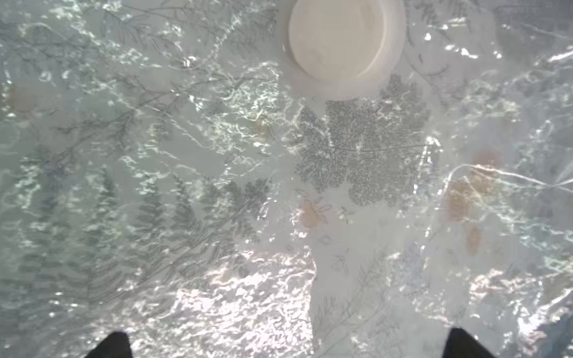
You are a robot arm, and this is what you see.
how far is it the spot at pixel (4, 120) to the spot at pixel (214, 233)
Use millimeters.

98 mm

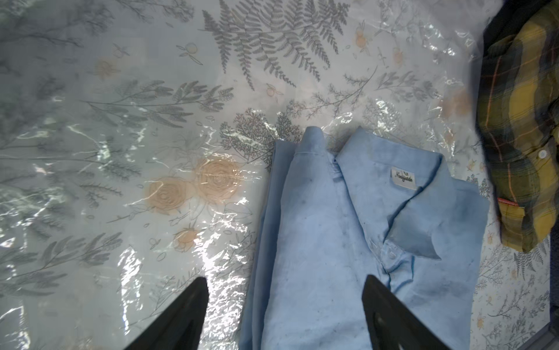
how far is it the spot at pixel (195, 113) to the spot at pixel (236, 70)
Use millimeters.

52 mm

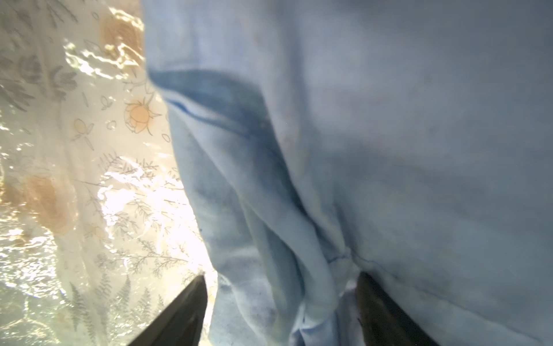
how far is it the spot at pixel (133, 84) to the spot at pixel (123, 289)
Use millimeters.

164 mm

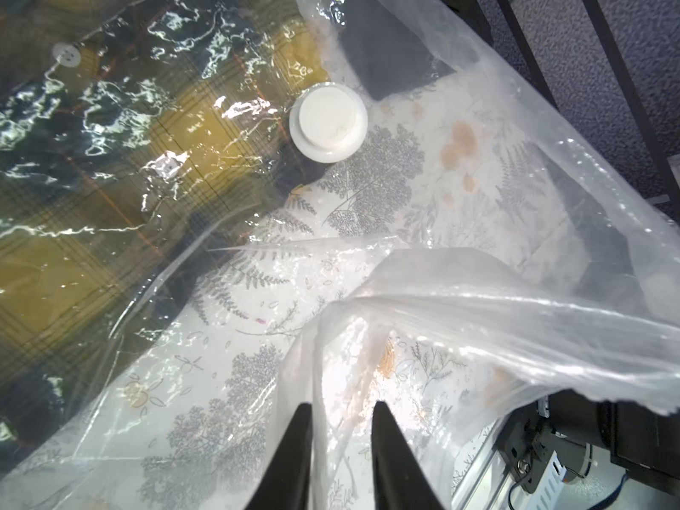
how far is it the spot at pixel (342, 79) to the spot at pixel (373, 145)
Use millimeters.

70 mm

